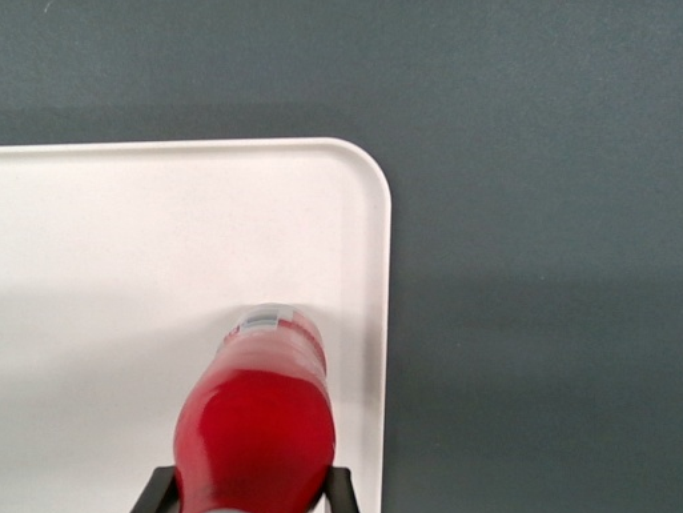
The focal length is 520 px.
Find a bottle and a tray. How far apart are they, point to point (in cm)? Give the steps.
Bottle: at (252, 437), depth ≈ 13.8 cm
Tray: at (45, 264), depth ≈ 28.5 cm
Gap in the image plane ≈ 13.7 cm
Depth gap = 28.5 - 13.8 = 14.7 cm
Straight-line distance = sqrt(gap in the image plane^2 + depth gap^2) = sqrt(13.7^2 + 14.7^2) = 20.1 cm
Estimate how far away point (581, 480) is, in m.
0.32
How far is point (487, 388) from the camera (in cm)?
30.6
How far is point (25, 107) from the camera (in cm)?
26.6
